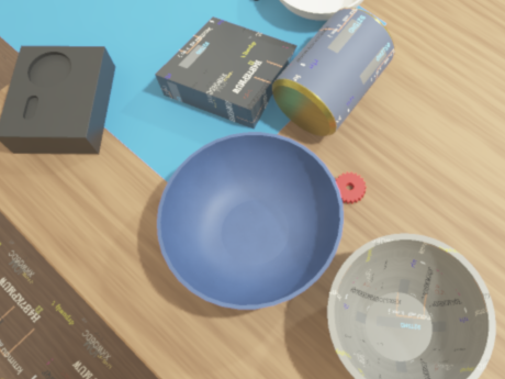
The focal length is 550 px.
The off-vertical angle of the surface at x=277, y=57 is 71°.
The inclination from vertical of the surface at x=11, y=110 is 90°.
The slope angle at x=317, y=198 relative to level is 51°.
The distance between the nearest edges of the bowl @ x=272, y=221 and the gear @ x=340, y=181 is 1 inch.
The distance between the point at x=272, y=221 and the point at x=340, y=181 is 3 inches.
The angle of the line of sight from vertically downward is 23°.
